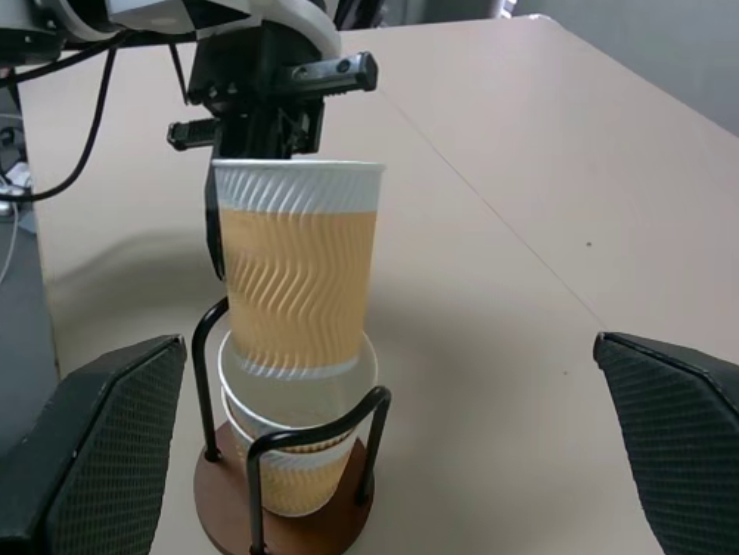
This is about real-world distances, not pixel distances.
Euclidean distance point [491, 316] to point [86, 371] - 395 millimeters.
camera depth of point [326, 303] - 221 millimeters.
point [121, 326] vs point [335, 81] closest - Point [335, 81].
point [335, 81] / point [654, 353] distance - 186 millimeters.
